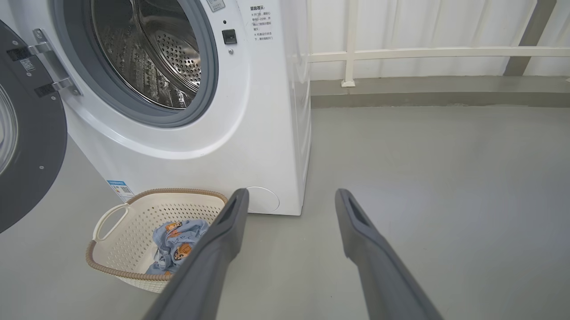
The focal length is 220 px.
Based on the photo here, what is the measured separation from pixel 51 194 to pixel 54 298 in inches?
20.01

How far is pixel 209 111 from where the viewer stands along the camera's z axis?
1.461ft

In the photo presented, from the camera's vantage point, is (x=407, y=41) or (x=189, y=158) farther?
(x=407, y=41)

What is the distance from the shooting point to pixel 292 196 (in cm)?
53.4

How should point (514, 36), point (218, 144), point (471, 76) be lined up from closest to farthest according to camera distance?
point (218, 144) < point (514, 36) < point (471, 76)

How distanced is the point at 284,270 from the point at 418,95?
37.65 inches

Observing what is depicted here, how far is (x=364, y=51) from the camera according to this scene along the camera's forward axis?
40.70 inches

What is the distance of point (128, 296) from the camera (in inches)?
19.26

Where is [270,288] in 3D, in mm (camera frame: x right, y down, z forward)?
(-29, 279, 468)

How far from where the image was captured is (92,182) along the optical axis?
33.29 inches

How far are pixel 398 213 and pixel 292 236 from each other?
288 millimetres

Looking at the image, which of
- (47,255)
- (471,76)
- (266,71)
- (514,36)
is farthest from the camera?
(471,76)

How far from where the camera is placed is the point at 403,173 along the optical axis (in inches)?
27.43

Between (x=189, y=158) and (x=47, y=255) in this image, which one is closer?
(x=189, y=158)

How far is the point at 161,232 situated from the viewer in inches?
19.38

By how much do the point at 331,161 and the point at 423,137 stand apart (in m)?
0.382

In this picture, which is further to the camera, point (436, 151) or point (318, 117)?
point (318, 117)

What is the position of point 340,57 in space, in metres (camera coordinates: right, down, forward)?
(0.272, -0.486, 1.040)

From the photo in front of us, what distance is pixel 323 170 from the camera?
748 millimetres

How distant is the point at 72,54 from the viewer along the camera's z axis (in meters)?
0.412

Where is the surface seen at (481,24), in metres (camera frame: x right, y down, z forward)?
(0.843, -0.576, 0.887)

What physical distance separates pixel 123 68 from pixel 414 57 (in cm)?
114.9

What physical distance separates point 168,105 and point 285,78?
0.349 meters
